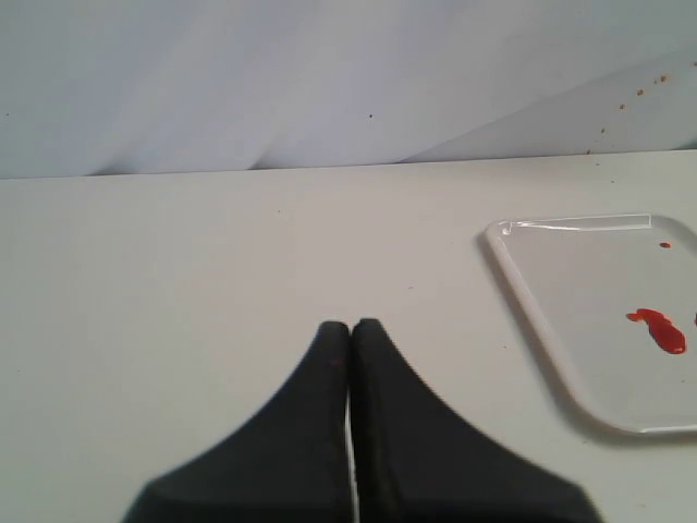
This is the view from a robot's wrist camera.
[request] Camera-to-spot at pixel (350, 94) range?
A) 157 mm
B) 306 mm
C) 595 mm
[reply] C
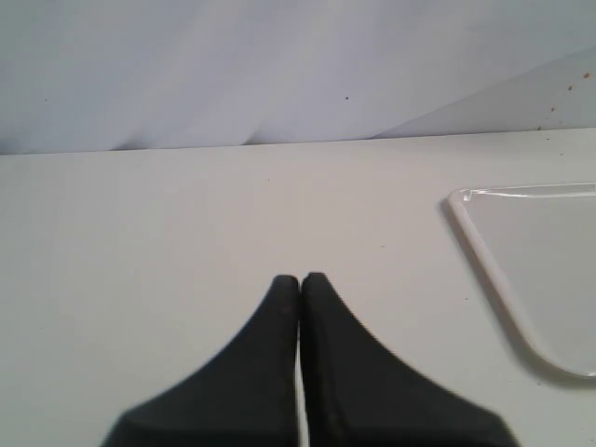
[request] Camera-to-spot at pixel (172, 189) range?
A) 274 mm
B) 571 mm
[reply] B
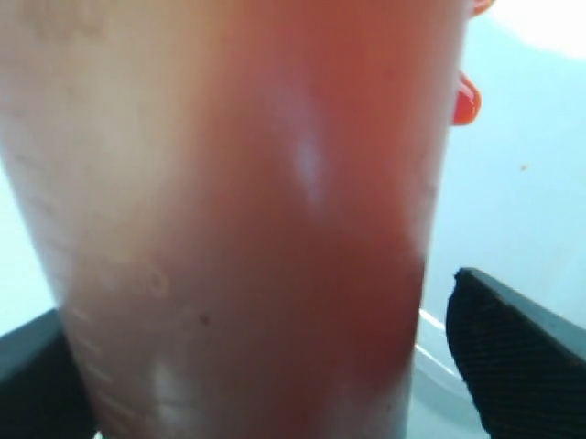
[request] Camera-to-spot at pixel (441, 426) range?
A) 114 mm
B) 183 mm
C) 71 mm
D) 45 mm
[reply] B
